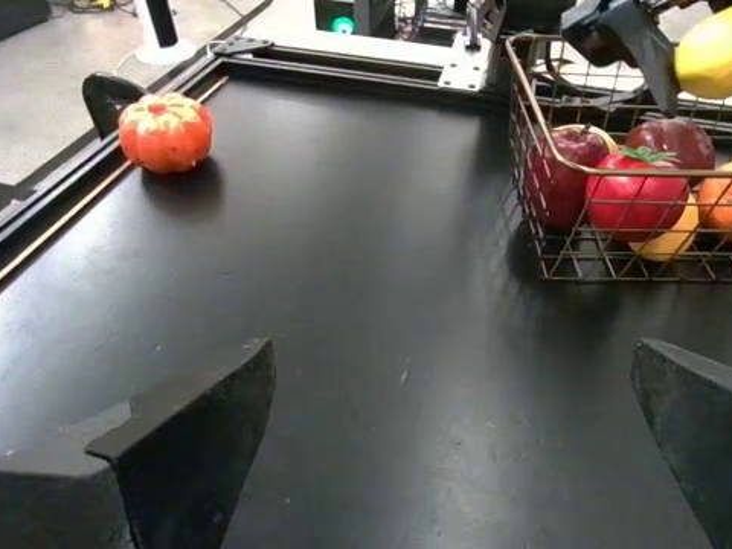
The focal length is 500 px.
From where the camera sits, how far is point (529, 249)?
40.8 centimetres

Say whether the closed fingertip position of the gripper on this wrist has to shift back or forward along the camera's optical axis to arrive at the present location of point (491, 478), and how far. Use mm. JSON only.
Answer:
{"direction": "forward", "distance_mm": 168}

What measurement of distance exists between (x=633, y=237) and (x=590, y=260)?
0.055 meters

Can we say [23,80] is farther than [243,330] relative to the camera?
Yes

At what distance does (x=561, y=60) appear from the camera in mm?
598

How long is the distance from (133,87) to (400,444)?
0.466 meters

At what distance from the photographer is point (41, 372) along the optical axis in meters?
0.340

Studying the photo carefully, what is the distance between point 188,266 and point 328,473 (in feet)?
0.686

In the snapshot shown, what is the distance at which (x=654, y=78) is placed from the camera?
27.6 centimetres

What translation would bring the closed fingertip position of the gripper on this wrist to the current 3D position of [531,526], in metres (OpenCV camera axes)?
(0.068, 0.116, 0.148)

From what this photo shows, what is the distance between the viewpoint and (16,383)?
33.5 centimetres

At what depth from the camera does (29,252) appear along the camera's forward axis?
0.422 m

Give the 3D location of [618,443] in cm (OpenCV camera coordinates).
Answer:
(15.4, 10.3, 28.6)

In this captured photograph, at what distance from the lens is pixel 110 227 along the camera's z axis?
0.443 metres

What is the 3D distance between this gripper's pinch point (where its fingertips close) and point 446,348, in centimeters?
23.8

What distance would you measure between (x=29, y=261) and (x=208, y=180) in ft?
0.517

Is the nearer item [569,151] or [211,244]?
[569,151]

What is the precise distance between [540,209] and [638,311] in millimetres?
111

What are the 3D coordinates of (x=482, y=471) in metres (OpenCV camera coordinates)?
(0.068, 0.114, 0.279)

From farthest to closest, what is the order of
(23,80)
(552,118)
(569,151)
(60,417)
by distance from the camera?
(23,80) → (552,118) → (569,151) → (60,417)

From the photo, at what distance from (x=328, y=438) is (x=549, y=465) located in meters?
0.132

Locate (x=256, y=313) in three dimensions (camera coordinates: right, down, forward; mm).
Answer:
(-78, 28, 369)

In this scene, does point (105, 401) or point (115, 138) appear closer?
point (105, 401)

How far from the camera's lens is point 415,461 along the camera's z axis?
0.937 ft

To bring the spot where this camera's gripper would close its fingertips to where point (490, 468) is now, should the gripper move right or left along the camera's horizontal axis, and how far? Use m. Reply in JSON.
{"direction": "right", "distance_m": 0.051}

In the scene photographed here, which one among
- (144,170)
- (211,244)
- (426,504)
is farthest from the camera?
(144,170)

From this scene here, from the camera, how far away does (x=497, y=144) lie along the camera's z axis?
1.726 feet
